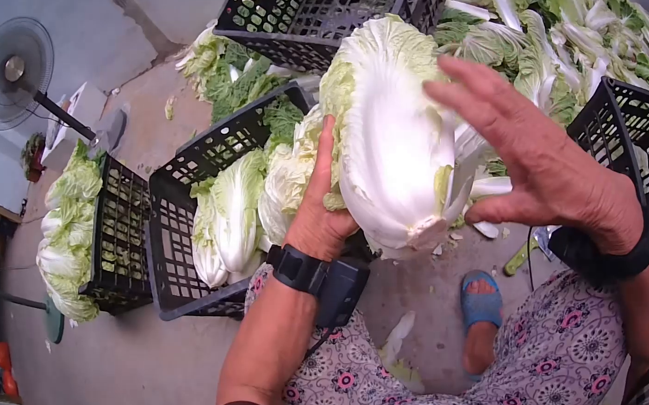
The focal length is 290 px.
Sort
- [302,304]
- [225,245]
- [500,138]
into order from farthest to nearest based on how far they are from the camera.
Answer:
[225,245] > [302,304] > [500,138]

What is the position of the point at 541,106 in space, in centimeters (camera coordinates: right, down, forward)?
(50.9, -23.8, 50.3)

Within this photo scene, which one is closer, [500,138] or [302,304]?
[500,138]

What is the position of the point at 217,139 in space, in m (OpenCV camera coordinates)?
(-0.235, -0.138, 0.583)

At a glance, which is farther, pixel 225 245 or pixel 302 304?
pixel 225 245

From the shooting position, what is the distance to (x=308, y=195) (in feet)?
0.888

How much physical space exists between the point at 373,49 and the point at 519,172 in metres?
0.209

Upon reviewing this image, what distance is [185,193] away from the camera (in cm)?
67.8

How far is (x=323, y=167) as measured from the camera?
26.1 cm

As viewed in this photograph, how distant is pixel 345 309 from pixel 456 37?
0.664 meters

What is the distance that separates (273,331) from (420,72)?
27.6cm

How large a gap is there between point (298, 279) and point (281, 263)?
23 mm

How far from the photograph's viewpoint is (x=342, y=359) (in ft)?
0.987

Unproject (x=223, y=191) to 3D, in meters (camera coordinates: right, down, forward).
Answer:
(-0.226, -0.026, 0.610)

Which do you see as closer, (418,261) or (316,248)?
(316,248)

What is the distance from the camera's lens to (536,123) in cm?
14.9

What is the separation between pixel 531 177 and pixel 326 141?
17.6cm

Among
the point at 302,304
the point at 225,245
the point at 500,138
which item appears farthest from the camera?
the point at 225,245

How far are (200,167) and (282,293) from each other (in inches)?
19.18

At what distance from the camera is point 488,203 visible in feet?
0.611

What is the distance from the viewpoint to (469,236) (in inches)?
23.21

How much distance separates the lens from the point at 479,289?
51.5 cm

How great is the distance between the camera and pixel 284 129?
52.7cm
